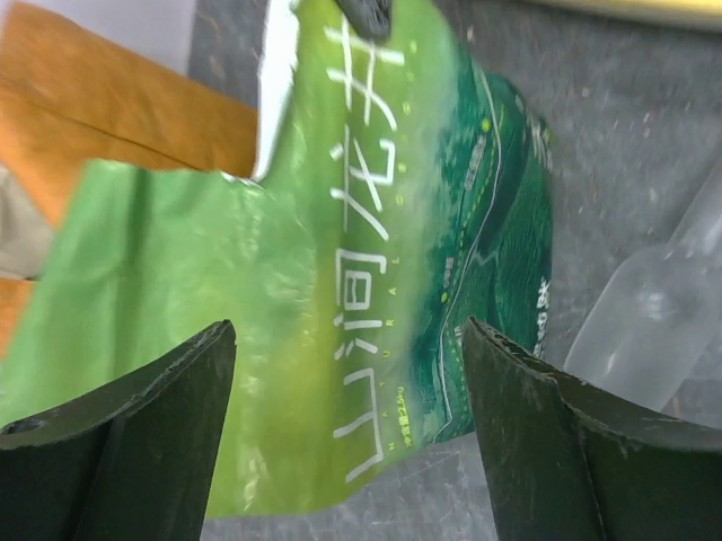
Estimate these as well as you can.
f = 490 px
From the lens, the spot at pixel (x=563, y=196) is about 35 cm away.
From the lens, the bag located at (x=343, y=248) is about 19 cm away.
From the lens, the spot at pixel (x=516, y=219) is about 29 cm away.
From the lens, the spot at pixel (x=191, y=51) is about 57 cm away.
From the lens, the spot at pixel (x=582, y=425) is about 8 cm away.
From the lens, the spot at pixel (x=190, y=33) is about 57 cm away.
Of the pair the spot at pixel (x=78, y=521) and the spot at pixel (x=403, y=273), the one farther out is the spot at pixel (x=403, y=273).
